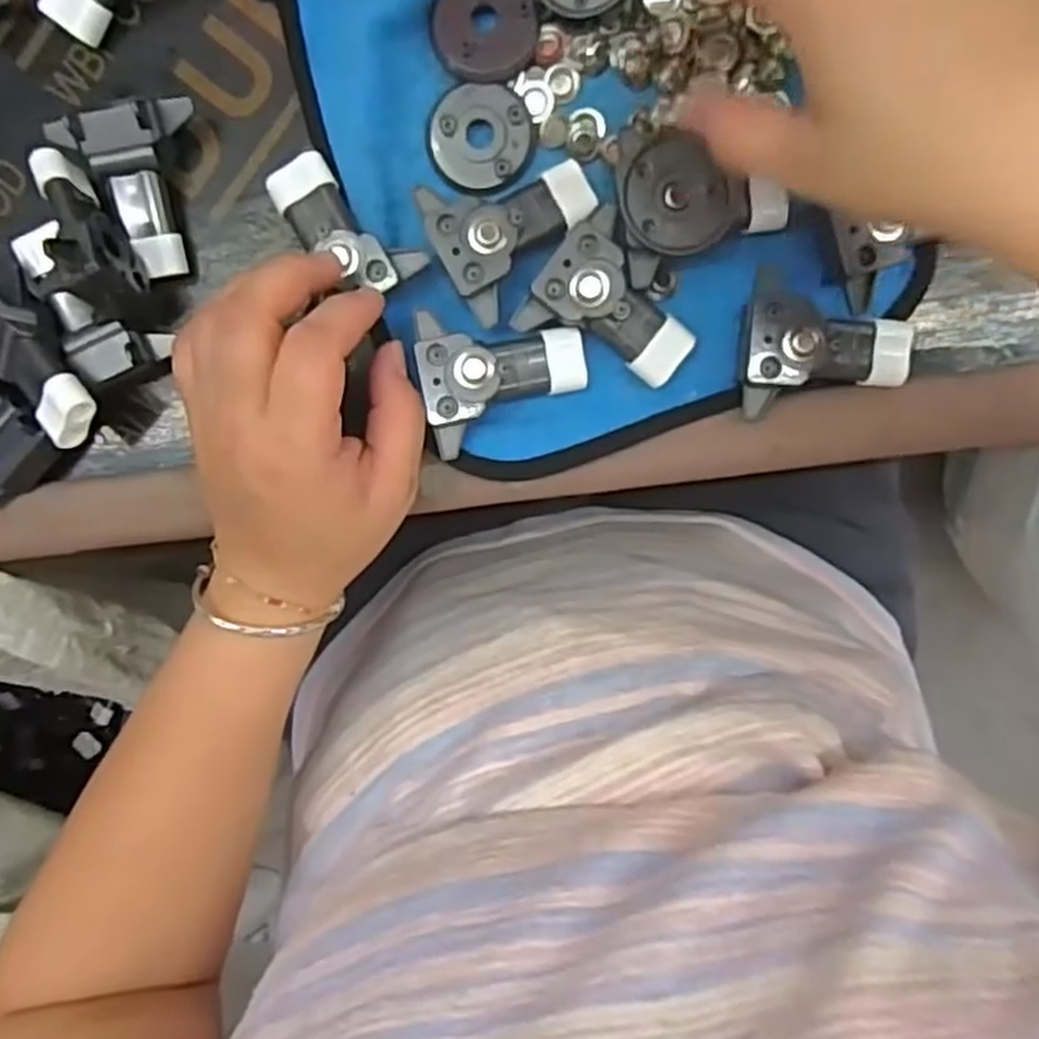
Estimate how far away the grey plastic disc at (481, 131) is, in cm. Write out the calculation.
Opposite edges: (479, 83), (479, 192)
Physical size: about 4.2 cm
Size in the image = 192 - 83 = 109 px
Focal length: about 820 px
Depth = focal length * physical size / size in the image = 820 * 4.2 / 109 = 31.6 cm
